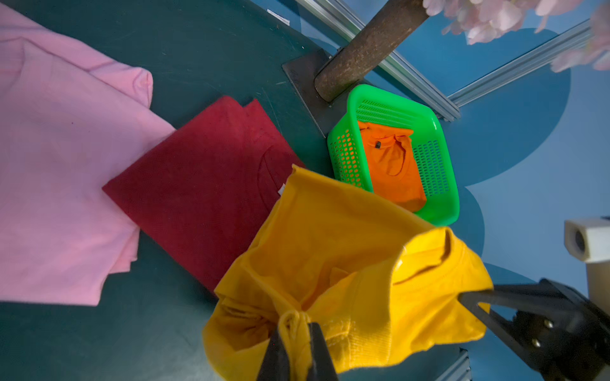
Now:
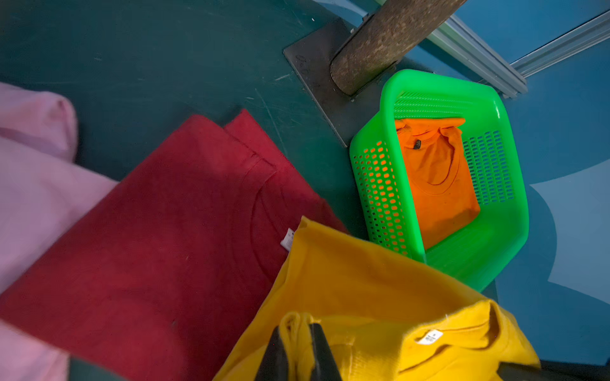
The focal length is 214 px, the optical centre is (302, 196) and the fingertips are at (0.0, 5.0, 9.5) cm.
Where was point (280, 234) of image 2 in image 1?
[277, 185]
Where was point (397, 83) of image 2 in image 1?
[358, 92]
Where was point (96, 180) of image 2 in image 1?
[164, 126]
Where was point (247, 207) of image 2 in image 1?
[255, 162]
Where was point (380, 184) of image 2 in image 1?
[348, 161]
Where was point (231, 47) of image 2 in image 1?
[247, 58]
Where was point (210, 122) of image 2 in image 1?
[235, 101]
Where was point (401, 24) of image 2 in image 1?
[360, 55]
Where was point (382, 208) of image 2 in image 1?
[349, 180]
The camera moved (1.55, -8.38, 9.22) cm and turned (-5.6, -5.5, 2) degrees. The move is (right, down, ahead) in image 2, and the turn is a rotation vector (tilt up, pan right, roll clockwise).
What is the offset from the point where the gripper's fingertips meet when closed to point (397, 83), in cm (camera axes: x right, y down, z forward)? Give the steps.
Same point in image 1: (358, 92)
Lens distortion: small, but non-square pixels can throw off triangulation
Estimated depth ≈ 23.0 cm
Right of the camera ≈ 10.3 cm
Down from the camera ≈ -11.5 cm
From the fingertips = (right, down, depth) - fingertips = (10.3, -11.5, 23.0) - (0.0, 5.0, 9.5) = (10.3, -16.5, 13.5) cm
Between the fingers? no
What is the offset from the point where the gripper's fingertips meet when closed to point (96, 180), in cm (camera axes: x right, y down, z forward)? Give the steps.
Same point in image 1: (164, 126)
Lens distortion: small
With the camera's turn undone = (164, 126) rotated by (5.6, 5.5, -2) degrees = (185, 111)
Disparity in x = 185 - 96 = 89 px
Pixels from centre = 185 - 302 = -117 px
Depth = (focal length * move right - pixels from centre * move ahead) / disparity = (214 * 1.55 - (-117) * 9.22) / 89 = (331.7 - (-1078.74)) / 89 = 1410.44 / 89 = 15.8 cm
Right of the camera = (x - centre x) * depth / focal length = (96 - 302) * 15.8 / 214 = -15.2 cm
Down from the camera = (y - centre y) * depth / focal length = (180 - 196) * 15.8 / 214 = -1.2 cm
From the fingertips = (right, down, depth) - fingertips = (-15.2, -1.2, 15.8) - (0.0, 5.0, 9.5) = (-15.2, -6.2, 6.3) cm
Between the fingers? no
